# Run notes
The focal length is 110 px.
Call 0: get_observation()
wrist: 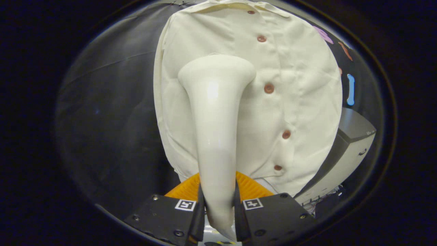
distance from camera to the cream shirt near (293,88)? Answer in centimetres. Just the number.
13.1
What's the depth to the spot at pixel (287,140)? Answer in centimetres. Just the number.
15.9
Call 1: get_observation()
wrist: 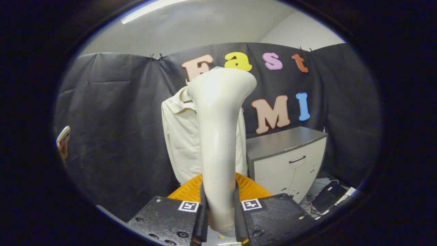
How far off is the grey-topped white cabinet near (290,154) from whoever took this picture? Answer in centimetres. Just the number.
45.9
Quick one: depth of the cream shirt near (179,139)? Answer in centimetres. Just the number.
51.1
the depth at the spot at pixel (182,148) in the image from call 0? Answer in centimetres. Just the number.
20.6
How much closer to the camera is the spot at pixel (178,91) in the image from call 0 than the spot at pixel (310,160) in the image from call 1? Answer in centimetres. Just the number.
30.0
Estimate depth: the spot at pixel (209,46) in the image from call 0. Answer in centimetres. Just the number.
12.7
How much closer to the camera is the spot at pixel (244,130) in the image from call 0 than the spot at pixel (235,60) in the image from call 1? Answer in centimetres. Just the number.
59.0
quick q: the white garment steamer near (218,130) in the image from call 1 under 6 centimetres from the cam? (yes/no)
No.
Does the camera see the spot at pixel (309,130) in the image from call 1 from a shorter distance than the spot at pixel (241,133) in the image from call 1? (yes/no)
No.
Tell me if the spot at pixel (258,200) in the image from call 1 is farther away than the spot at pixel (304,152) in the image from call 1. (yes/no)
No.
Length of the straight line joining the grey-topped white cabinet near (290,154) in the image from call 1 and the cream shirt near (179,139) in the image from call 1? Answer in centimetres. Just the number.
54.8
